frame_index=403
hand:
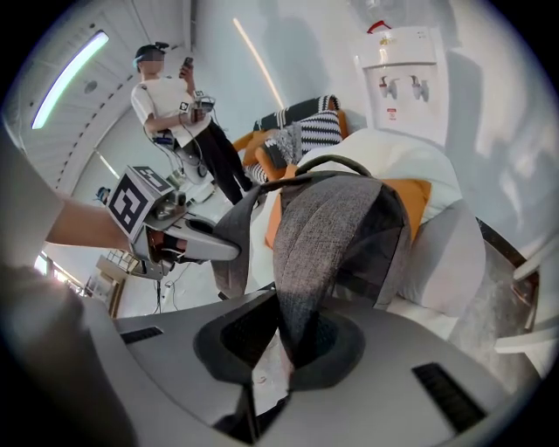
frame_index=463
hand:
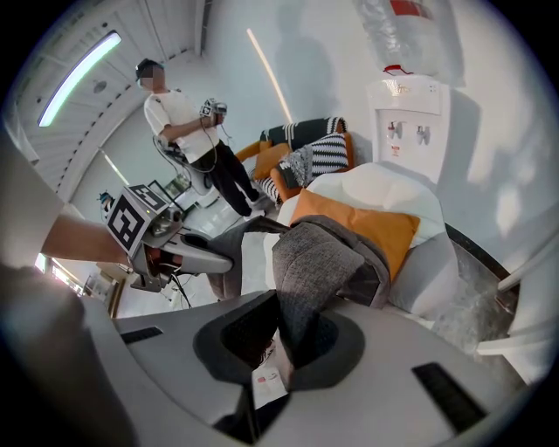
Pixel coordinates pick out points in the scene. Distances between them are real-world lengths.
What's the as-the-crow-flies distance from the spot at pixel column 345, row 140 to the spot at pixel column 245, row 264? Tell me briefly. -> They're about 123.1 cm apart.
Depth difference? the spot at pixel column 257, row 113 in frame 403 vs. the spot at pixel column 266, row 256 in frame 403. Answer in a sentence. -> The spot at pixel column 257, row 113 in frame 403 is 91.8 cm farther back.
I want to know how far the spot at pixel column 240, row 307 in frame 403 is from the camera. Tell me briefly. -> It's roughly 7.2 cm from the lens.
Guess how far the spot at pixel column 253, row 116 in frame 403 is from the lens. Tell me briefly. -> 165.3 cm.
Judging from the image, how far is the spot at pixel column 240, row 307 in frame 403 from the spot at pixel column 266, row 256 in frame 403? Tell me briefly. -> About 53.1 cm apart.
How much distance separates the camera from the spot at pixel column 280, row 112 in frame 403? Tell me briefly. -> That's 111.0 cm.
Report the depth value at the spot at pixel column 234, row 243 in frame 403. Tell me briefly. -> 18.3 cm from the camera.
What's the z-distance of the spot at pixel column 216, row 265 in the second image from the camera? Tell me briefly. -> I'd say 17.0 cm.
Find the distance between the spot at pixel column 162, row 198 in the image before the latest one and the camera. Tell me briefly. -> That's 14.1 cm.
